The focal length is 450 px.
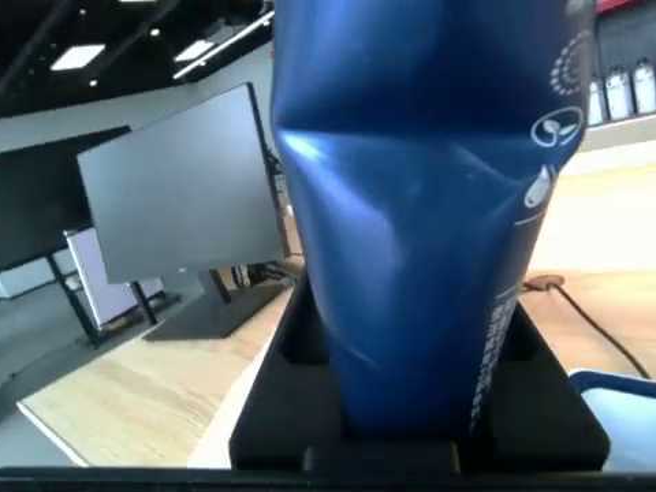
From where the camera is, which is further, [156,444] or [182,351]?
[182,351]

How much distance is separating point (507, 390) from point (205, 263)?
2.549 ft

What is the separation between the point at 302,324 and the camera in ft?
0.292

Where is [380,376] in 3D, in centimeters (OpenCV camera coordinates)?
(0.8, 1.8, 6.3)

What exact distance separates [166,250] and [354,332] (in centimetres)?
84.2

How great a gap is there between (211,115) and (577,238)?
561mm

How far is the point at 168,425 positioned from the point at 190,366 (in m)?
0.146

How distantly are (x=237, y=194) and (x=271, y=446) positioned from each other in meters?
0.694

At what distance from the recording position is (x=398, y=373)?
6.1 centimetres

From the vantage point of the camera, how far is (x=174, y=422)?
0.559m

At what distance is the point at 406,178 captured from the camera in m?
0.047

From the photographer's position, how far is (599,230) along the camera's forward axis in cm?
51.6

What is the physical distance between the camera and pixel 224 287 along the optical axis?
89.3 cm

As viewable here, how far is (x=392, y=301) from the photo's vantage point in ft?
0.180

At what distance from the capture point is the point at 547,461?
2.51 inches

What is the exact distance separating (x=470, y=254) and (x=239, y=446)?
4.6cm

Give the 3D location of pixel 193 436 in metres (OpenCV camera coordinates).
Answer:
(-0.151, 0.216, 0.518)

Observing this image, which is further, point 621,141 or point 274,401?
point 621,141

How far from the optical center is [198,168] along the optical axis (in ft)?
2.496

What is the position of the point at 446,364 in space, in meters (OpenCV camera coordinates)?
(0.016, 0.016, 0.060)

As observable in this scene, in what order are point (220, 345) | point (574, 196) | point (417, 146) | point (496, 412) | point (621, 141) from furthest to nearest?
point (220, 345) > point (574, 196) > point (621, 141) > point (496, 412) > point (417, 146)

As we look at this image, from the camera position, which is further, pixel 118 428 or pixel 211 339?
pixel 211 339

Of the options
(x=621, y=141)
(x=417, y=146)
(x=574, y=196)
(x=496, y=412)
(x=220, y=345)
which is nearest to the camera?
(x=417, y=146)
